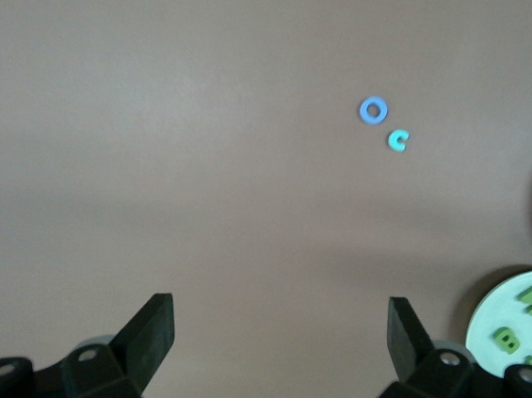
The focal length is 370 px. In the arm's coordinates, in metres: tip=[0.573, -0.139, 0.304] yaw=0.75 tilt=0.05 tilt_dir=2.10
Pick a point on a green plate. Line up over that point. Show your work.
Green plate: at (507, 336)
Spot straight below the gripper: (294, 215)
Error right in the image: about 0.275 m
Error up in the image: about -0.163 m
Image right, in the arm's axes = (cos(yaw), sin(yaw)) = (cos(0.75), sin(0.75)) = (0.732, 0.682)
Image up, in the arm's axes = (-sin(yaw), cos(yaw)) = (-0.682, 0.732)
Move = error right * image right + error up * image up = 0.275 * (0.732, 0.682) + (-0.163) * (-0.682, 0.732) = (0.312, 0.068) m
Goal = tip + move = (0.573, -0.139) + (0.312, 0.068) = (0.885, -0.071) m
Distance to move = sqrt(0.312^2 + 0.068^2) = 0.319 m
Lined up to begin with (within 0.02 m)? 0.319 >= 0.02, so no
